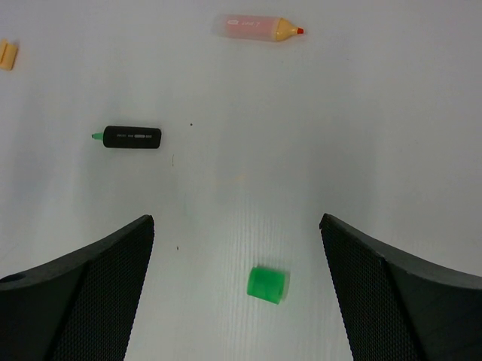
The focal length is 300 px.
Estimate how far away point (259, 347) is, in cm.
27.1
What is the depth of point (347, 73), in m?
0.277
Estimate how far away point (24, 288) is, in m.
0.064
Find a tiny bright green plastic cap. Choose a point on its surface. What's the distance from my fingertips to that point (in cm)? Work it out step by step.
Where the fingertips would meet: pixel (235, 222), depth ~ 14.9 cm
Tiny bright green plastic cap: pixel (266, 282), depth ~ 26.6 cm
Forward = object depth - fingertip depth = 26.6 - 14.9 = 11.7 cm
Right of the fingertips ~ 2.7 cm
Down from the fingertips ~ 7.1 cm
Distance = sqrt(forward**2 + right**2 + down**2) = sqrt(11.7**2 + 2.7**2 + 7.1**2) = 13.9 cm
